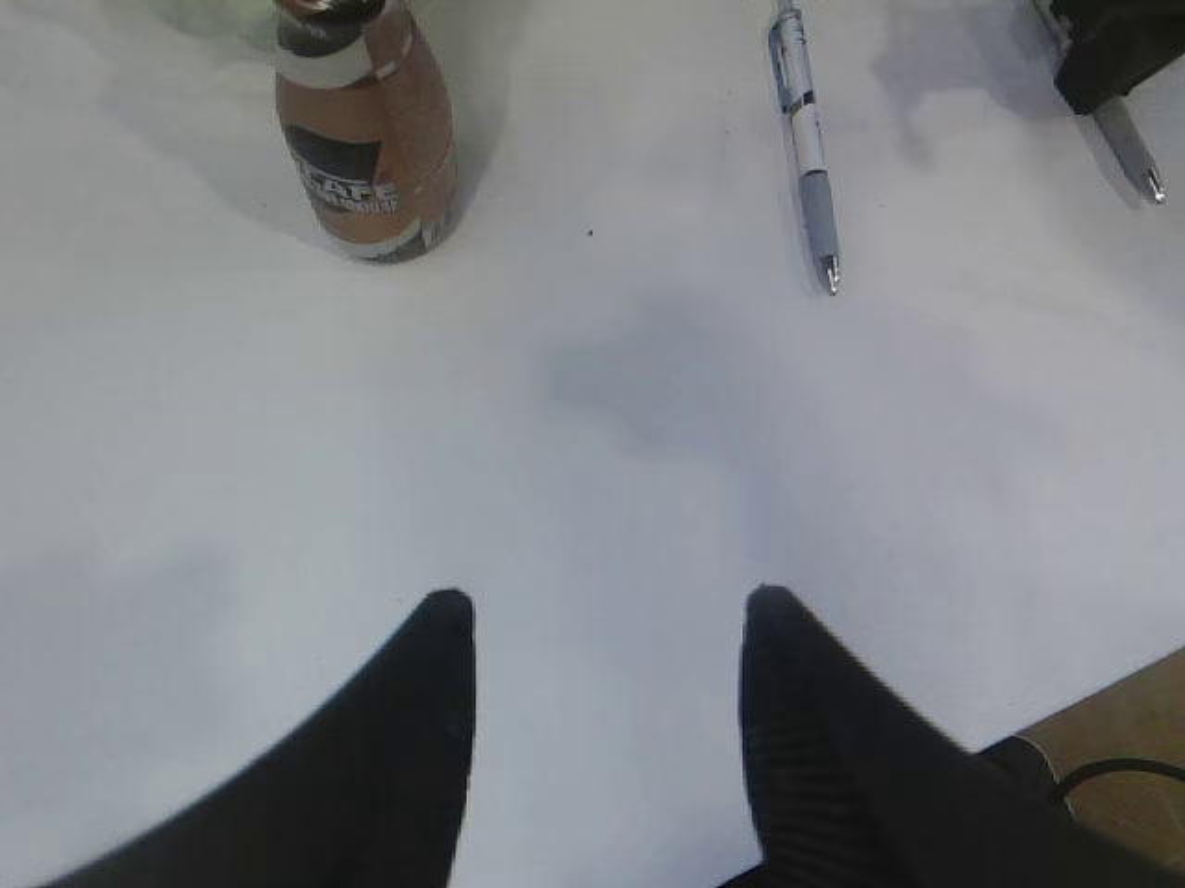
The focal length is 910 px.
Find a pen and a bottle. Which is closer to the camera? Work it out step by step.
Pen: pixel (787, 37), depth: about 41.2 cm
Bottle: pixel (363, 110), depth: about 28.1 cm
Depths: 28.1 < 41.2
Answer: bottle
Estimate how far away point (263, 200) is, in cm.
37.5
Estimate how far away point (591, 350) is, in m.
0.37
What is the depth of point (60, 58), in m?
0.39
